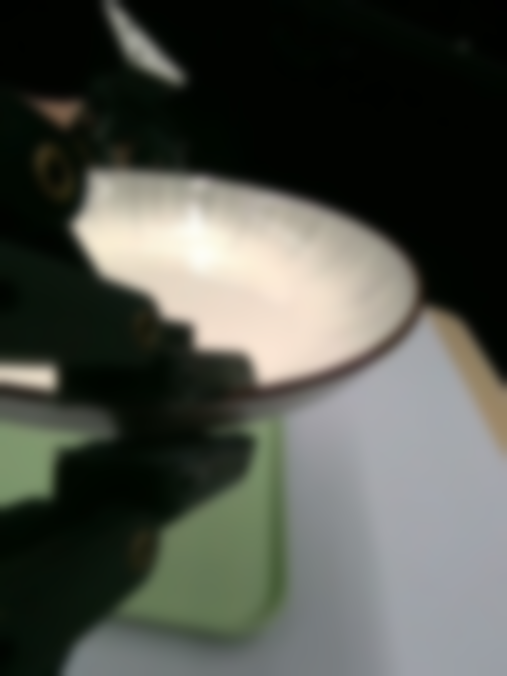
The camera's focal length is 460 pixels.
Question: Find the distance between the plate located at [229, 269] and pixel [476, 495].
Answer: The plate located at [229, 269] and pixel [476, 495] are 0.294 metres apart.

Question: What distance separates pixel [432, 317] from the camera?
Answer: The camera is separated from pixel [432, 317] by 0.617 metres.

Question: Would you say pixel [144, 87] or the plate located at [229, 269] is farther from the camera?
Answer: Measured from the camera, the farther of pixel [144, 87] and the plate located at [229, 269] is pixel [144, 87].

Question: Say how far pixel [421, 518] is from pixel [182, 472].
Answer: The estimated distance from pixel [182, 472] to pixel [421, 518] is 0.301 metres.

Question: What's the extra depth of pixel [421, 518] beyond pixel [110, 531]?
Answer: Behind pixel [110, 531], at a greater camera distance, sits pixel [421, 518], by 0.260 metres.

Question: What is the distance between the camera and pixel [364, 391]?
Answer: Seen from the camera, pixel [364, 391] lies at a depth of 0.428 metres.

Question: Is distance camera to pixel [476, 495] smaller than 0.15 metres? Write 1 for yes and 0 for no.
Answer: 0

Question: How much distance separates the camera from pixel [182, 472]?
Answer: The camera is separated from pixel [182, 472] by 0.071 metres.

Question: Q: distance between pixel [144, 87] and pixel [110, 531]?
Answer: The real-world distance between pixel [144, 87] and pixel [110, 531] is approximately 0.520 metres.

